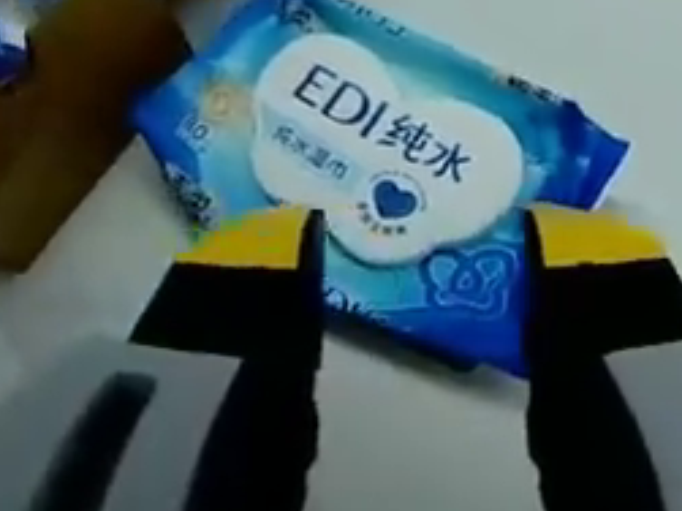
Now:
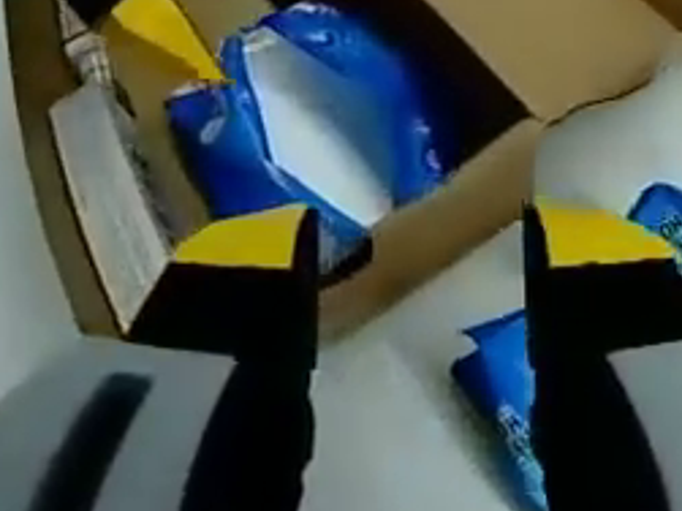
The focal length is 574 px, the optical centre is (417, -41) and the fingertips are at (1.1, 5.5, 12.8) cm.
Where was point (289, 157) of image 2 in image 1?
[11, 40]
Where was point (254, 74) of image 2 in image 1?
out of view
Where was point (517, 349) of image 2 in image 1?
[170, 115]
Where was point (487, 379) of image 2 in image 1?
[155, 144]
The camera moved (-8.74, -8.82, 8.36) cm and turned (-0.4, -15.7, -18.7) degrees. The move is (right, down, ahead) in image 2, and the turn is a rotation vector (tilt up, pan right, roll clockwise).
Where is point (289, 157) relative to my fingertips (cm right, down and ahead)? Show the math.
Same point in image 1: (11, 40)
Lens distortion: too large to triangulate
Depth by eye ~ 19.2 cm
Right of the camera ~ -4.5 cm
Down from the camera ~ 7.0 cm
From the fingertips = (right, down, depth) - fingertips = (-4.5, 7.0, 19.2) - (1.1, 5.5, 12.8) = (-5.6, 1.5, 6.4) cm
Would the fingertips close on that exact spot? no
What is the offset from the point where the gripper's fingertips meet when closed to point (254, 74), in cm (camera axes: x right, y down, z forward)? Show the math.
Same point in image 1: out of view, so can't triangulate
Depth by eye ~ 22.2 cm
Right of the camera ~ -6.6 cm
Down from the camera ~ 4.7 cm
From the fingertips = (right, down, depth) - fingertips = (-6.6, 4.7, 22.2) - (1.1, 5.5, 12.8) = (-7.7, -0.8, 9.4) cm
Would the fingertips close on that exact spot? no
